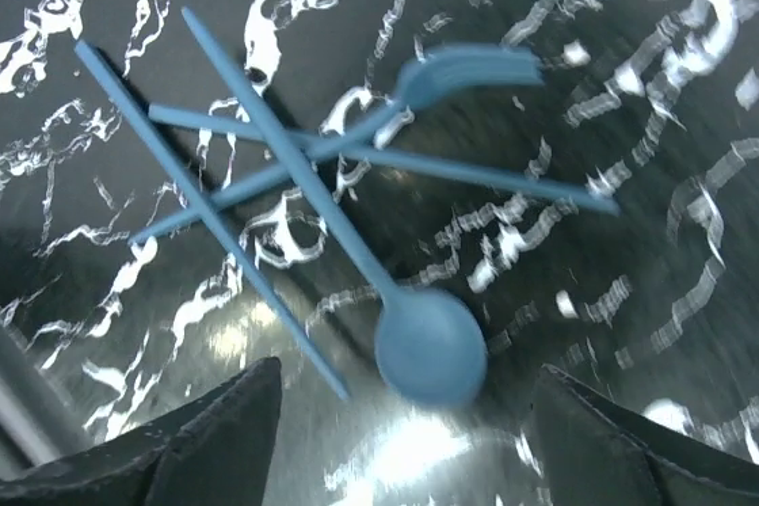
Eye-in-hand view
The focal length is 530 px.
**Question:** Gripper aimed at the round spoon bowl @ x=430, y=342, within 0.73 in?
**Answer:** no

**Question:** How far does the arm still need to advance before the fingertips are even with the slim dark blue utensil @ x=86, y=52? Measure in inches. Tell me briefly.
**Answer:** Approximately 5.6 in.

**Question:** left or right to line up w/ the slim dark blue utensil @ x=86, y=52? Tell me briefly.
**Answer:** From what I can see, left.

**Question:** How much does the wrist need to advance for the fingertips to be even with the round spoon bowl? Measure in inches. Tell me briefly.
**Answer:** Around 1.5 in forward.

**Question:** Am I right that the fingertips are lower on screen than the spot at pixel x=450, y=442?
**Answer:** No.

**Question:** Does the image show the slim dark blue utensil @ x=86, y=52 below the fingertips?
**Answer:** No.

